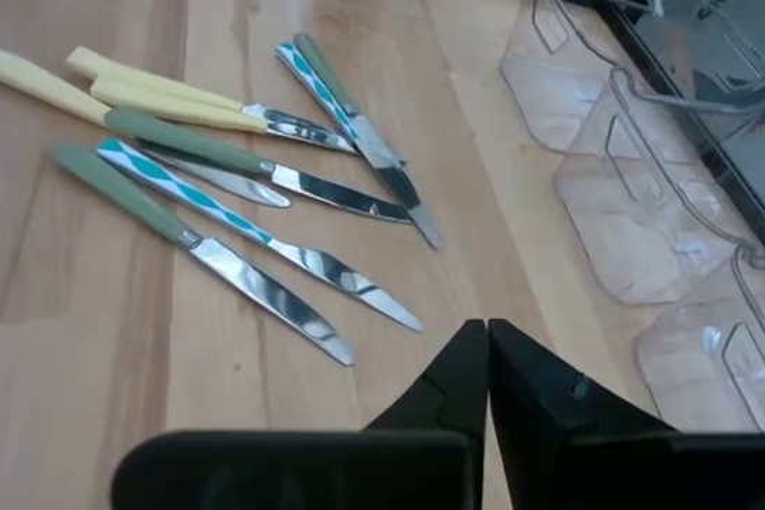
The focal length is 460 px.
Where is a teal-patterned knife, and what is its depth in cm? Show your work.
Location: (316, 262)
Edge pixels: (101, 144), (412, 315)
Size in the image = √((412 − 101)² + (315 − 144)²) = 355 px
Real size ≈ 21.8 cm
Distance from the camera = focal length × real size / size in the image = 460 × 21.8 / 355 = 28.2 cm
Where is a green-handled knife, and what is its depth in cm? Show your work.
Location: (74, 156)
Edge pixels: (57, 144), (355, 354)
Size in the image = √((355 − 57)² + (354 − 144)²) = 365 px
Real size ≈ 21.8 cm
Distance from the camera = focal length × real size / size in the image = 460 × 21.8 / 365 = 27.5 cm
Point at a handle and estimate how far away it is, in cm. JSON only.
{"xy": [115, 91], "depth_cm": 30.0}
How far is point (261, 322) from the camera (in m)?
0.261
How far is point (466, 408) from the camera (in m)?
0.064
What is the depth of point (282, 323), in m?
0.265
